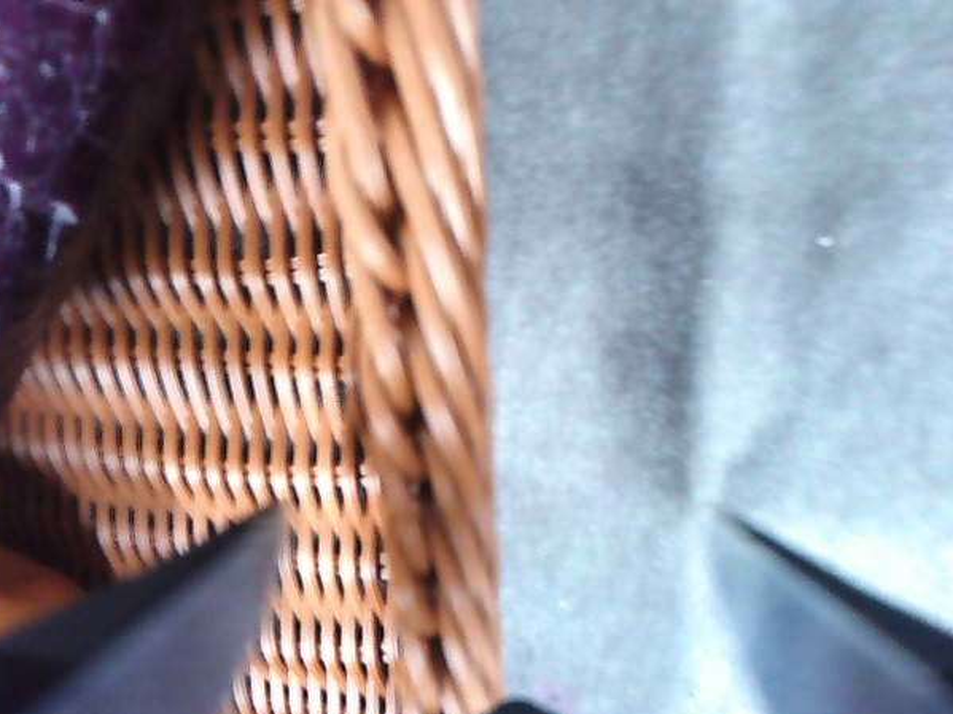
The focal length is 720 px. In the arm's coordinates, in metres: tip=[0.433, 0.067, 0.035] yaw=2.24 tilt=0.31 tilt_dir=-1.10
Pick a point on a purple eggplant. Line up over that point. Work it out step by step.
Purple eggplant: at (85, 72)
Where the gripper would land: (542, 465)
Gap right in the image ≈ -0.047 m
Gap up in the image ≈ 0.074 m
Image right, in the arm's axes = (cos(yaw), sin(yaw)) = (cos(2.24), sin(2.24)) = (-0.620, 0.784)
Image up, in the arm's axes = (-sin(yaw), cos(yaw)) = (-0.784, -0.620)
Move = gap right × image right + gap up × image up = -0.047 × (-0.620, 0.784) + 0.074 × (-0.784, -0.620) = (-0.029, -0.083) m
Target = tip + move = (0.433, 0.067) + (-0.029, -0.083) = (0.404, -0.016) m
Distance to move = √((-0.029)² + (-0.083)²) = 0.088 m
Already lined up (within 0.02 m)? 0.088 ≥ 0.02, so no
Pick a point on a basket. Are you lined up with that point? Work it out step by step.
Basket: at (268, 341)
Where the gripper would land: (542, 465)
Gap right in the image ≈ -0.058 m
Gap up in the image ≈ 0.025 m
Image right, in the arm's axes = (cos(yaw), sin(yaw)) = (cos(2.24), sin(2.24)) = (-0.620, 0.784)
Image up, in the arm's axes = (-sin(yaw), cos(yaw)) = (-0.784, -0.620)
Move = gap right × image right + gap up × image up = -0.058 × (-0.620, 0.784) + 0.025 × (-0.784, -0.620) = (0.016, -0.061) m
Target = tip + move = (0.433, 0.067) + (0.016, -0.061) = (0.449, 0.006) m
Distance to move = √(0.016² + (-0.061)²) = 0.063 m
Lined up (within 0.02 m)? 0.063 ≥ 0.02, so no
